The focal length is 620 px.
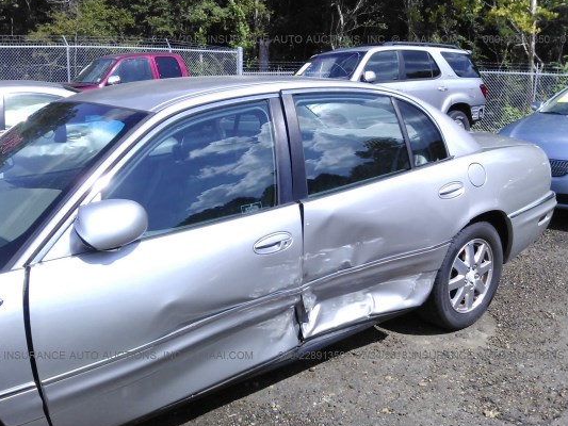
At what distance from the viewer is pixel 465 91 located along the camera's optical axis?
37.4 ft

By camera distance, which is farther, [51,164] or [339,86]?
[339,86]

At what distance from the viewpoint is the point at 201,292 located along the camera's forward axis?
2.70m

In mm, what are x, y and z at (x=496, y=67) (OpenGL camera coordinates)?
(8134, 5579, -24099)

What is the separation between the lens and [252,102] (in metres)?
3.15

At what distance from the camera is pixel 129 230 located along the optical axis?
96.1 inches

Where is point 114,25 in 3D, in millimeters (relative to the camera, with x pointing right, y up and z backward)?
(-6896, 7649, -25239)

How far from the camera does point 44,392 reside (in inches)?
91.5

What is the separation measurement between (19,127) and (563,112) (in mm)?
6503

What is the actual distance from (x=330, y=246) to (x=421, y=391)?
994mm

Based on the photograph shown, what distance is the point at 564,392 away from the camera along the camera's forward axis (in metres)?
3.43

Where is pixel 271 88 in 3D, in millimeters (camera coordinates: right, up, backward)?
(-67, 647, -3246)

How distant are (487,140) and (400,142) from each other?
48.0 inches

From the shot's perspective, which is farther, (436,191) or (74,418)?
(436,191)

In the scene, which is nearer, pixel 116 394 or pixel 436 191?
pixel 116 394

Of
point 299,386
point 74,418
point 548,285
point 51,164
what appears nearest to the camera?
point 74,418

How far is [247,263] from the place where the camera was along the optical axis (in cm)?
285

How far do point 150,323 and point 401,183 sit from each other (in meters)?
1.72

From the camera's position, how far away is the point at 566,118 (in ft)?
23.9

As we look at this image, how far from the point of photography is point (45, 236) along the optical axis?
2393 mm

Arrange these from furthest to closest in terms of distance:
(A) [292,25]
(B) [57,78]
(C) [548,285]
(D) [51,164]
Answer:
(A) [292,25] > (B) [57,78] > (C) [548,285] > (D) [51,164]

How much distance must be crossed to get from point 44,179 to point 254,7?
84.4ft

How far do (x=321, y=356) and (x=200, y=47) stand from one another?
22.5m
